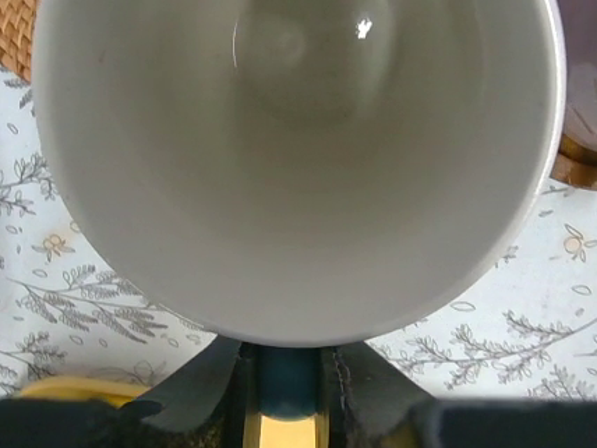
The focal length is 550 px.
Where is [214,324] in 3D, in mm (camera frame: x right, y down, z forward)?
(-14, 16, 88)

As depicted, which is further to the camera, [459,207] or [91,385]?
[91,385]

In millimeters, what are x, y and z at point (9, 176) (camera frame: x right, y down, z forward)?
(-130, -21, 242)

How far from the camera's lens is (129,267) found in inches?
3.41

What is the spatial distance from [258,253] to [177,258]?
15mm

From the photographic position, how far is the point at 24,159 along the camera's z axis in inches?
9.46

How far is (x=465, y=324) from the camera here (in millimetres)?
260

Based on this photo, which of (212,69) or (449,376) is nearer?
(212,69)

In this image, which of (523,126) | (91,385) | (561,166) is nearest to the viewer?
(523,126)

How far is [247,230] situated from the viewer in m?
0.104

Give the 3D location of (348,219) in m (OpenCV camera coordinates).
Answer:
(0.010, -0.001, 0.108)

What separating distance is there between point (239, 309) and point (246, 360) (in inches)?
0.48

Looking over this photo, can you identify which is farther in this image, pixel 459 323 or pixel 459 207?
pixel 459 323

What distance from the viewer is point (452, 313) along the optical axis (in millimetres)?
259

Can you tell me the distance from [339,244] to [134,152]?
0.041m

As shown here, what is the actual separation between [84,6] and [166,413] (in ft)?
0.203

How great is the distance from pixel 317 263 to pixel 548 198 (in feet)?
0.597

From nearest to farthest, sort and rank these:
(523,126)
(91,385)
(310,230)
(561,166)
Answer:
1. (523,126)
2. (310,230)
3. (561,166)
4. (91,385)

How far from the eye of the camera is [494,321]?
25.9 centimetres

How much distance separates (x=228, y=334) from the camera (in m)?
0.089

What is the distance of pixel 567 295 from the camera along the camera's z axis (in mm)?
256

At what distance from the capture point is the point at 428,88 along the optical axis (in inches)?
4.54
